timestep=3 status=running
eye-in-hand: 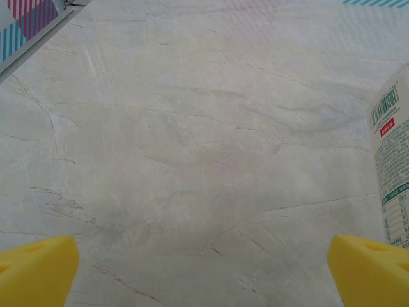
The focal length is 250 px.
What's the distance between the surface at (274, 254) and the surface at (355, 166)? about 9.2 cm
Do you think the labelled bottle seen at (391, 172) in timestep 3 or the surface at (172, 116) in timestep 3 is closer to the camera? the labelled bottle seen at (391, 172) in timestep 3
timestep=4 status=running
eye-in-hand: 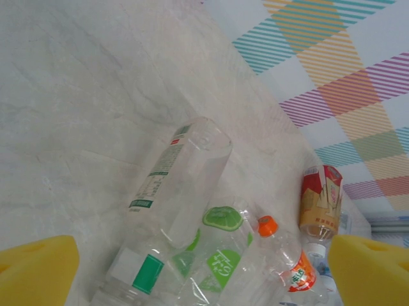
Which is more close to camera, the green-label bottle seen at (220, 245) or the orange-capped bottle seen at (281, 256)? the green-label bottle
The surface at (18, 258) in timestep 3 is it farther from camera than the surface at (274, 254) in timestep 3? nope
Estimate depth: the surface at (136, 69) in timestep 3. about 24.7 cm
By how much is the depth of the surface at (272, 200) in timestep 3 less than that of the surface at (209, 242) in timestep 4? 8.8 cm
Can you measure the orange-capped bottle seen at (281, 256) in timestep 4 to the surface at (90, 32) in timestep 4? about 37.8 cm
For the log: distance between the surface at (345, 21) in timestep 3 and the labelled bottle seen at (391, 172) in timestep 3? about 26.5 cm
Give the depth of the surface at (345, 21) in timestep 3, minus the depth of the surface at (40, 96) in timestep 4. 9.4 cm
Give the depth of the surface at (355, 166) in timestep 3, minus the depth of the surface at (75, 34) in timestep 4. -7.9 cm
